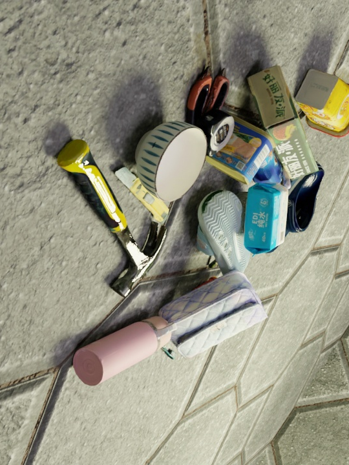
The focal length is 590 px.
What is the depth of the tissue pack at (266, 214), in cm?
113.0
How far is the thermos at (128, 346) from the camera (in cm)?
102.4
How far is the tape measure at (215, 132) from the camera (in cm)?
94.1
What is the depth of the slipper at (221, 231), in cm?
113.4
